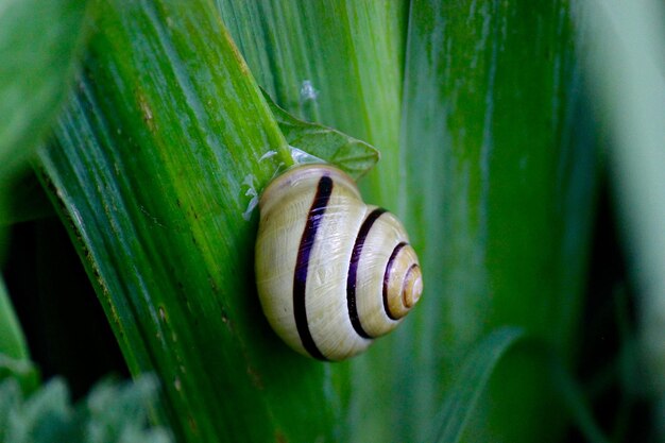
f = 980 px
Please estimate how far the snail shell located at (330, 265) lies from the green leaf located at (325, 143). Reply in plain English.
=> approx 1.3 cm
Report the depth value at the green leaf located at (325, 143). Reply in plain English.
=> Estimated at 10.6 cm.
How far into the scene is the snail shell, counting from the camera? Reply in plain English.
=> About 10.7 cm from the camera.
